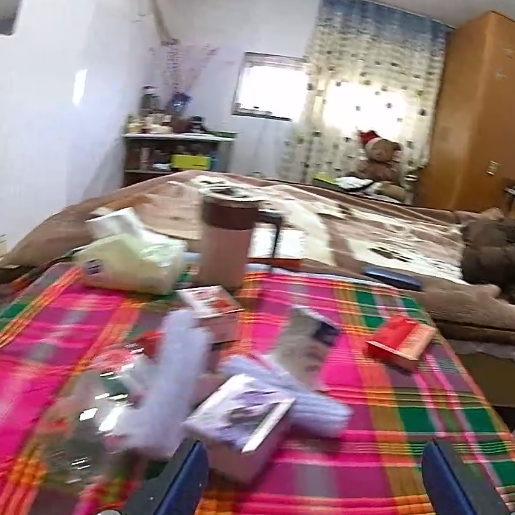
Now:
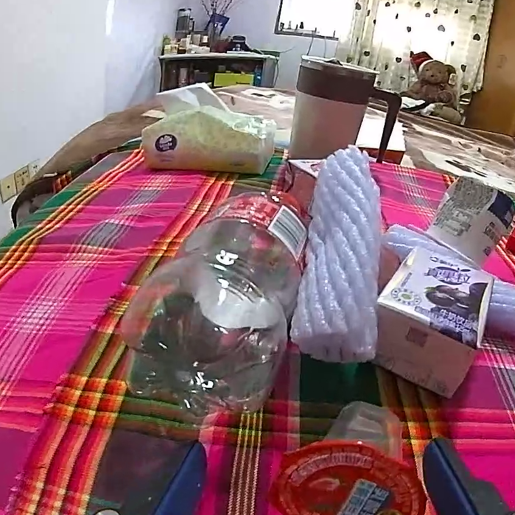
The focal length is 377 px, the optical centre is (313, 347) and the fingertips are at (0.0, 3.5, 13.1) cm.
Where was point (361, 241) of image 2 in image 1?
[174, 383]
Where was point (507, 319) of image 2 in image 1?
[314, 425]
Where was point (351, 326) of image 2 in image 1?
[156, 442]
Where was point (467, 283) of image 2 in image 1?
[266, 403]
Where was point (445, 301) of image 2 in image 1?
[239, 420]
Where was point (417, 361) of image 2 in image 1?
[217, 460]
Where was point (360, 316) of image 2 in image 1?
[164, 435]
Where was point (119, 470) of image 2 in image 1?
[39, 514]
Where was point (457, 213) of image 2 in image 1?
[287, 339]
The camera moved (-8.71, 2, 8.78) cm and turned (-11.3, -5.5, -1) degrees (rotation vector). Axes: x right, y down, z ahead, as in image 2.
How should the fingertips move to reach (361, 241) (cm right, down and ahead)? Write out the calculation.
Match in image 1: (174, 383)
Lens distortion: too large to triangulate
Depth by eye ≈ 14.4 cm
Right of the camera ≈ 1.9 cm
Down from the camera ≈ -4.2 cm
From the fingertips = (right, down, depth) - fingertips = (1.9, -4.2, 14.4) - (0.0, 3.5, 13.1) = (1.9, -7.7, 1.3) cm
Would closing now pinch that exact spot? no
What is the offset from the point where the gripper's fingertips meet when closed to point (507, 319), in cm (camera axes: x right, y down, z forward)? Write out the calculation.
Match in image 1: (314, 425)
Lens distortion: too large to triangulate
Depth by eye ≈ 20.2 cm
Right of the camera ≈ 11.6 cm
Down from the camera ≈ -1.7 cm
From the fingertips = (right, down, depth) - fingertips = (11.6, -1.7, 20.2) - (0.0, 3.5, 13.1) = (11.6, -5.2, 7.1) cm
Would closing now pinch that exact spot? no
